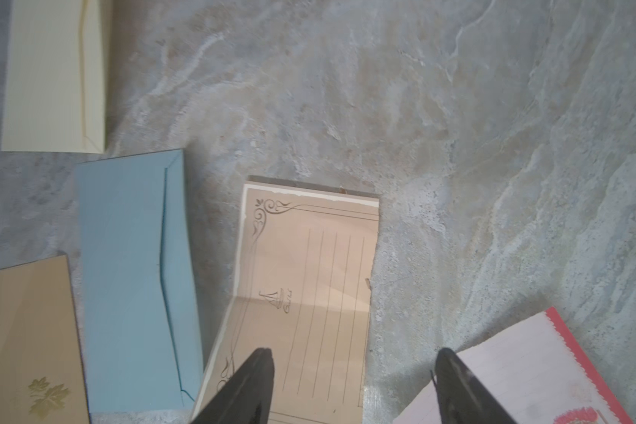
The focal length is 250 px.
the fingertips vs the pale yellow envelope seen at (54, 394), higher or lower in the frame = higher
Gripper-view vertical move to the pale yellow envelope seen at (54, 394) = down
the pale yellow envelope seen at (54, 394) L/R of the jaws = left
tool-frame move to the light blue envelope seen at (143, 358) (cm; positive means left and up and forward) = 19, -13, 9
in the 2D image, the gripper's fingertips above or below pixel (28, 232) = below
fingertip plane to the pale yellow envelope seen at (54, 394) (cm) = 8
